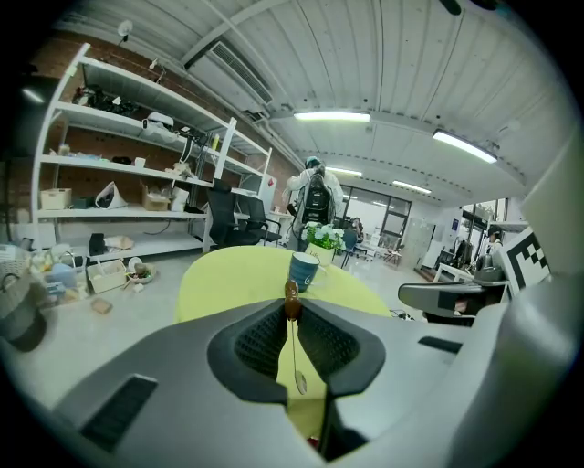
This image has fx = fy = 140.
Give the depth of the point at 171,207 relative to the camera. (Unit: meters) Just the number.
Answer: 1.40
Is the spot seen at 305,270 nearer to the point the photo was taken from than the point at 373,207? Reply YES or NO.
Answer: YES
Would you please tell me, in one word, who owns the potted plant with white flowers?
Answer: Unknown
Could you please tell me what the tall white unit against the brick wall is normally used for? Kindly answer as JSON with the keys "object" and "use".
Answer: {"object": "shelving unit", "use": "storing and organising items"}
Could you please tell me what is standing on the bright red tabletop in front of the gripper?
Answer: The tabletop is actually yellow-green, and a blue cup and a potted plant with white flowers are on it.
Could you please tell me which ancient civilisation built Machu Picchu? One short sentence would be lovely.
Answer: Machu Picchu was built by the Inca civilisation.
What is the true 3D distance from the point at 262,140 to the spot seen at 294,351, in meters? Just the number.
Answer: 4.00
